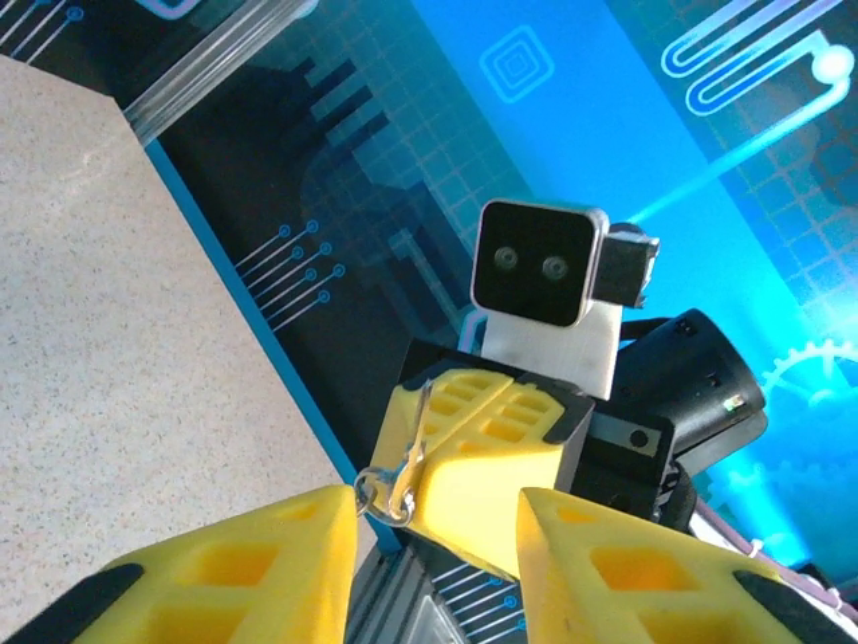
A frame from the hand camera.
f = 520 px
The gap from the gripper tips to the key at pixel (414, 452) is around 0.03 m.
